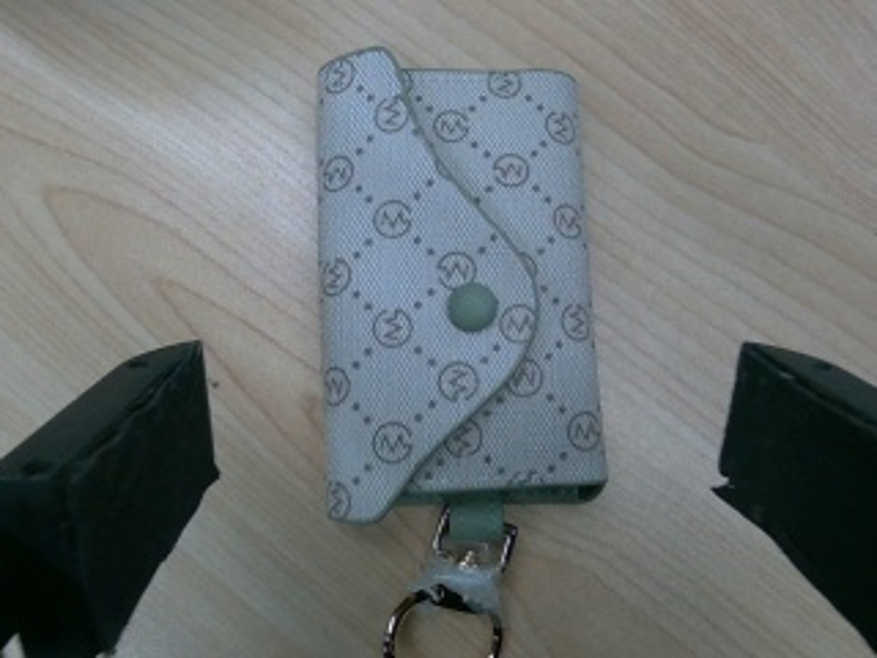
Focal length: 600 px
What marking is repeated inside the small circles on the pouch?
A letter M-like symbol

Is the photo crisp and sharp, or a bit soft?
The photo is a bit soft and grainy rather than crisp.

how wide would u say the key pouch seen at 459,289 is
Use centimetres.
6.1

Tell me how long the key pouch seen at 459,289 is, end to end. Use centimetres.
10.0

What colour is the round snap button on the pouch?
The snap button is green.

